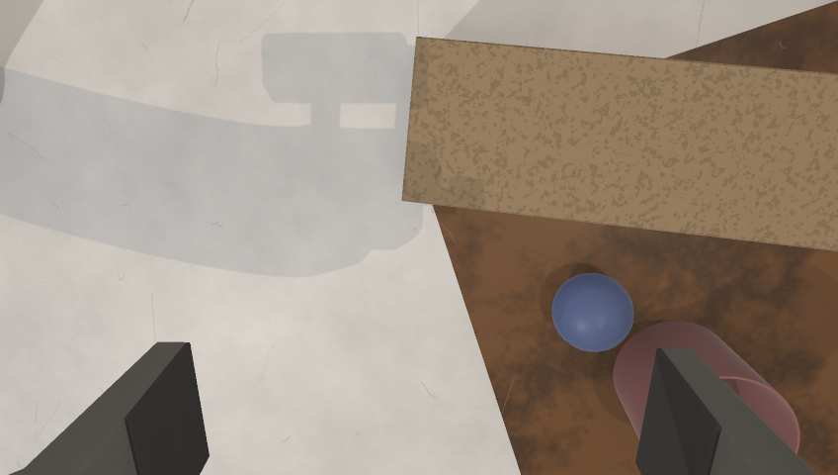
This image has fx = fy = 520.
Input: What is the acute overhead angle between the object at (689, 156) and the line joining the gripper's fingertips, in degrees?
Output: 5°
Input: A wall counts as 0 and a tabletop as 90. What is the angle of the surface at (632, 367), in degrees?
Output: 0°
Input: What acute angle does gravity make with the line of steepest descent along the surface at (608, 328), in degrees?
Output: 79°
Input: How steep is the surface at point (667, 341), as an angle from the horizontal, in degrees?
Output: 90°
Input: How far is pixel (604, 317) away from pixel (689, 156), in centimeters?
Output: 8.9 cm
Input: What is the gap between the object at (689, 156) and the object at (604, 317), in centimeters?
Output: 3.6 cm
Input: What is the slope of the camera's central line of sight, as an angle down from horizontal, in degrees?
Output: 75°
